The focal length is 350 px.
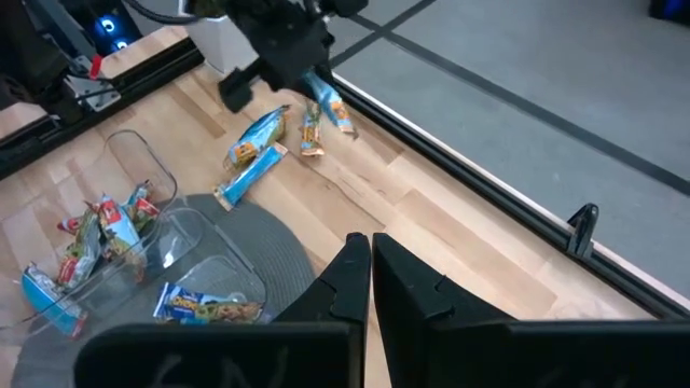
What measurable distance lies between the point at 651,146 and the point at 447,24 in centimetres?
122.5

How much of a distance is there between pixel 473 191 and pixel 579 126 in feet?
4.771

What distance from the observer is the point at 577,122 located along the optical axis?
5.302 ft

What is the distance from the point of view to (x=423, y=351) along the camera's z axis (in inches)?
2.49

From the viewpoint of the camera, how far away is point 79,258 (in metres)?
0.461

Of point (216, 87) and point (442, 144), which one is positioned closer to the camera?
point (442, 144)

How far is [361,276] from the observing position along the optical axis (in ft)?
0.249

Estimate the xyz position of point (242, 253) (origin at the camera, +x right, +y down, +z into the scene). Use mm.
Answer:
(-136, 84, 474)

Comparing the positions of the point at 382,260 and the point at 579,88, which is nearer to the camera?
the point at 382,260

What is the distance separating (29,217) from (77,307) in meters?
0.209

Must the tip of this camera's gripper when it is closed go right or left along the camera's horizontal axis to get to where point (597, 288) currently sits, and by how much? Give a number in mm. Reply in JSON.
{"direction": "right", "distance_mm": 290}

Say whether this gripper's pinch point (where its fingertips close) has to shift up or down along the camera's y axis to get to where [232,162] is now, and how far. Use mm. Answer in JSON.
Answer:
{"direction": "up", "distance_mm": 61}

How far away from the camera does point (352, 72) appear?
6.280 feet

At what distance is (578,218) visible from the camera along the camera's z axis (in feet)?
1.458

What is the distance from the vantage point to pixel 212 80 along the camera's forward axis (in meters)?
0.679

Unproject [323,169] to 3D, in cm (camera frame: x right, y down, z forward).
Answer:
(-2.9, -3.3, 54.3)

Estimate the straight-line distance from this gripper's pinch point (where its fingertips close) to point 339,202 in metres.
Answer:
0.400

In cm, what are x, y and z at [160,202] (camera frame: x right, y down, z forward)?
(-27.7, 1.7, 53.1)

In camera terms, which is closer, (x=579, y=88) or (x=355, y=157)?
(x=355, y=157)

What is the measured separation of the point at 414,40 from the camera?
2033 millimetres

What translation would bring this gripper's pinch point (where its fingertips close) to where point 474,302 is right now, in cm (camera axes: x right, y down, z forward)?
(1.4, 0.2, -4.4)

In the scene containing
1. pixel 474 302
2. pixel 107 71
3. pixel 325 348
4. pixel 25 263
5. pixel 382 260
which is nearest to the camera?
pixel 325 348

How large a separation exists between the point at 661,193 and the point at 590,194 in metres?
0.271

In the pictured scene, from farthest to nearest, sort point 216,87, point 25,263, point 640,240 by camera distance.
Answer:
point 640,240 > point 216,87 > point 25,263

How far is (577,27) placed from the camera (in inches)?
78.10

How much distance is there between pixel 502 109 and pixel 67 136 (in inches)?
66.31

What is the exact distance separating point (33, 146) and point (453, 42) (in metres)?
1.980
